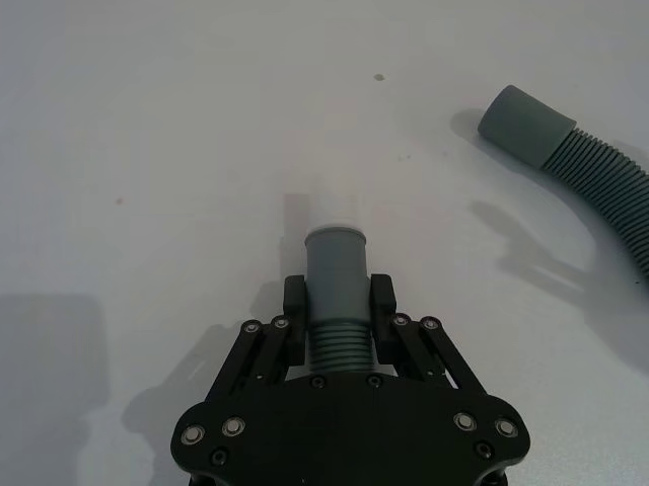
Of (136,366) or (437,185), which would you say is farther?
(437,185)

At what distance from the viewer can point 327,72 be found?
7.86 inches

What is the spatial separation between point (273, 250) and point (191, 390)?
0.183 feet

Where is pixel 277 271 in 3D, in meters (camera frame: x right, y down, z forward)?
(-0.017, 0.010, 0.148)

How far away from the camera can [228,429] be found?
3.50 inches

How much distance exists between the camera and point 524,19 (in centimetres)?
25.6

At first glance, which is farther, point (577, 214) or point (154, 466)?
point (577, 214)

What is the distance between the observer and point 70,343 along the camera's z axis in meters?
0.12

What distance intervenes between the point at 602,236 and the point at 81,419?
0.22 metres

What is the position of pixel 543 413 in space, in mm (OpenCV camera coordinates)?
(79, 61, 143)

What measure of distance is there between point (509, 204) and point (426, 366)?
10.4 centimetres

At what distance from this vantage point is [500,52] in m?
0.23

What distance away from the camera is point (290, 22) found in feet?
0.69

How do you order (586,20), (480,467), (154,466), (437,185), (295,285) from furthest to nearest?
(586,20) > (437,185) > (295,285) > (154,466) > (480,467)

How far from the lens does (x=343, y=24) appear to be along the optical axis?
219mm

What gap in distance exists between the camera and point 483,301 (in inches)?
6.24

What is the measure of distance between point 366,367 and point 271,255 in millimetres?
53

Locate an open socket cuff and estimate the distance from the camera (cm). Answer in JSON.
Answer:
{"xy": [522, 122], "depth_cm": 17.4}
